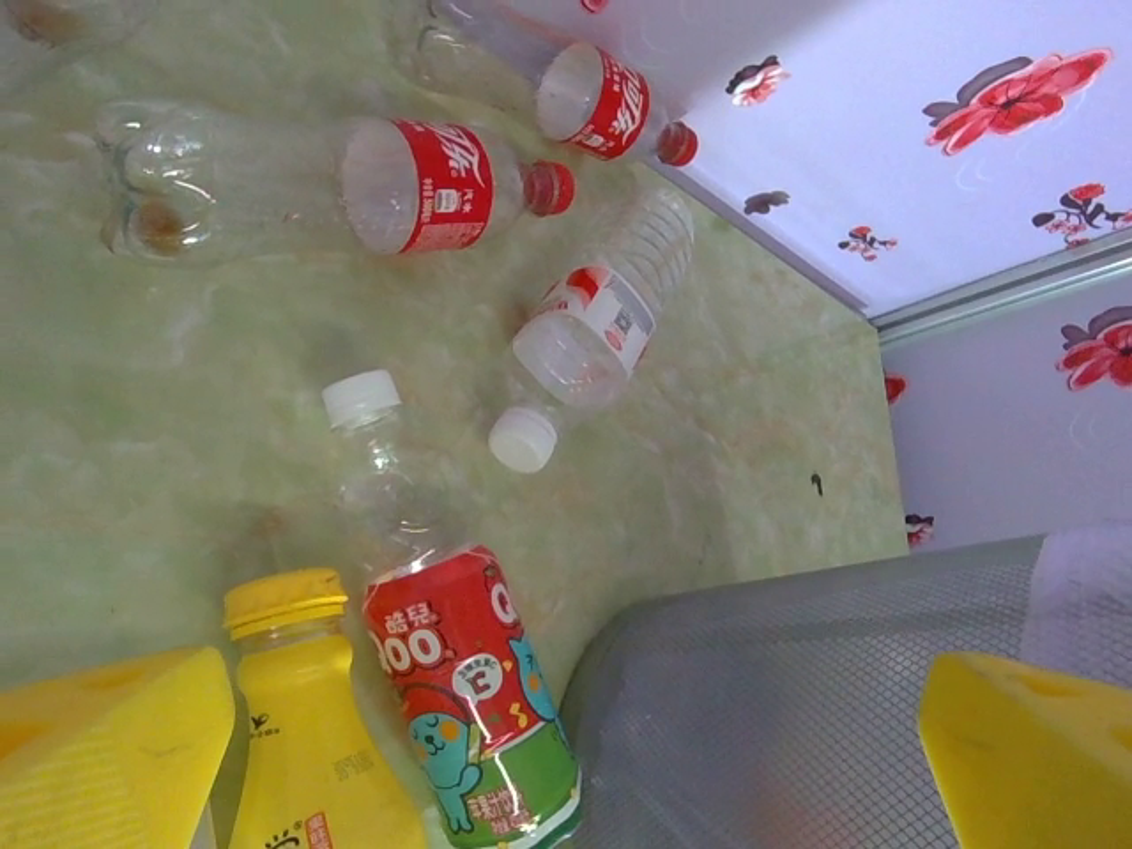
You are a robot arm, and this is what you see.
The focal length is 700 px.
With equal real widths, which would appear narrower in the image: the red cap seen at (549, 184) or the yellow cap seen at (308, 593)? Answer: The red cap.
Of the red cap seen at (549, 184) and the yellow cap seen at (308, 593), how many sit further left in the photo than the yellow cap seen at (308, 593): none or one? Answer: None.
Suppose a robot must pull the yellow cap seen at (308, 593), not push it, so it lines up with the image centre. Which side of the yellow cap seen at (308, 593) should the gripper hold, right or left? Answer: Right.
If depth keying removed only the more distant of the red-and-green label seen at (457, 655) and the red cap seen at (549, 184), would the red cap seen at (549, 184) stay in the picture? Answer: No.
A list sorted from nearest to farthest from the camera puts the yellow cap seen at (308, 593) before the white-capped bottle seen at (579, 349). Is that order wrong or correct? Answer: Correct.
